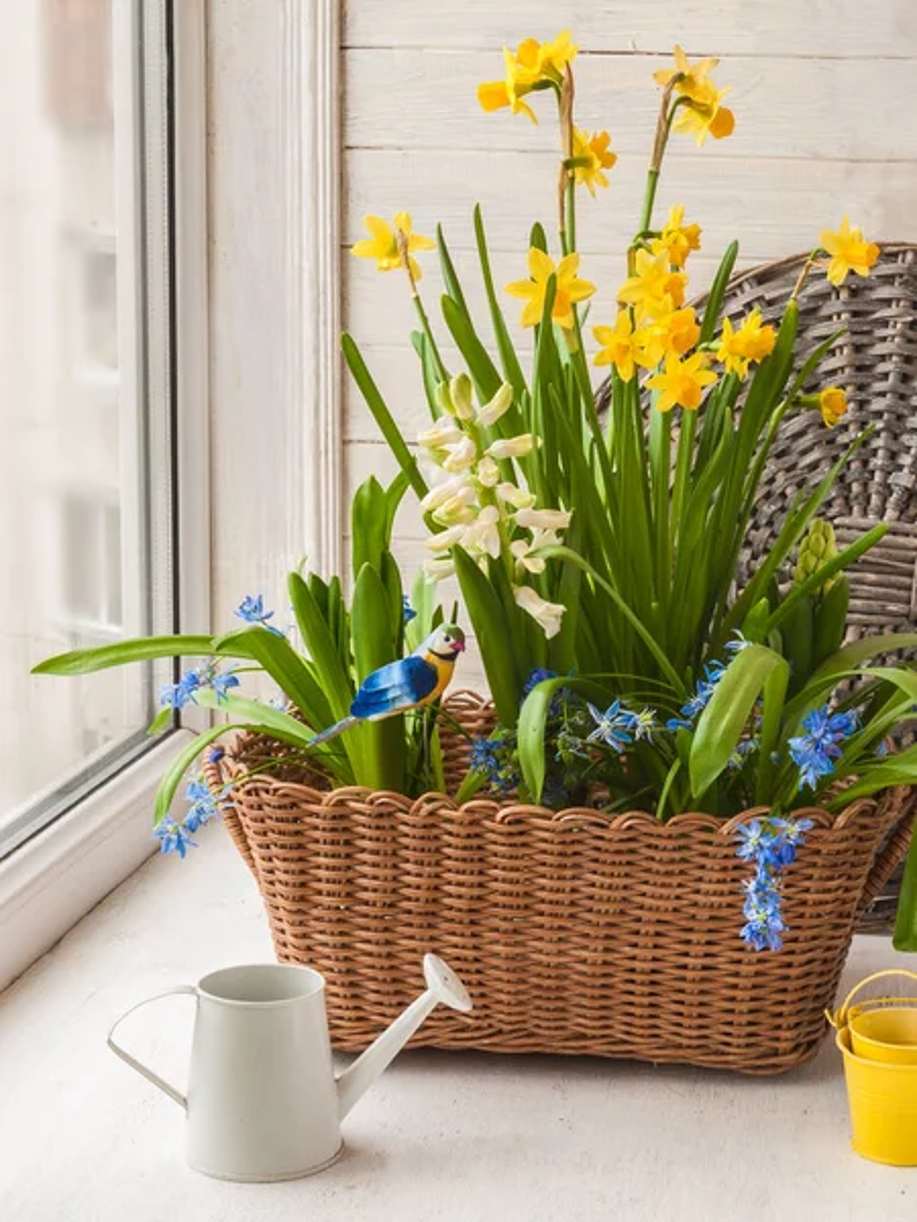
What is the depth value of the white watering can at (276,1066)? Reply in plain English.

Seen from the camera, the white watering can at (276,1066) lies at a depth of 1135mm.

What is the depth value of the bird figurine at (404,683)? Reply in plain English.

Seen from the camera, the bird figurine at (404,683) lies at a depth of 1194mm.

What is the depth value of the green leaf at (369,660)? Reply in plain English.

Seen from the camera, the green leaf at (369,660) lies at a depth of 1253mm.

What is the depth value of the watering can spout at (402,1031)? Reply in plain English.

Seen from the camera, the watering can spout at (402,1031) lies at a depth of 1186mm.

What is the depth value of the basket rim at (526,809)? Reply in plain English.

Seen from the camera, the basket rim at (526,809) lies at a depth of 1214mm.

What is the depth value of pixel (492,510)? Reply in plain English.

Seen from the camera, pixel (492,510) lies at a depth of 1186mm.

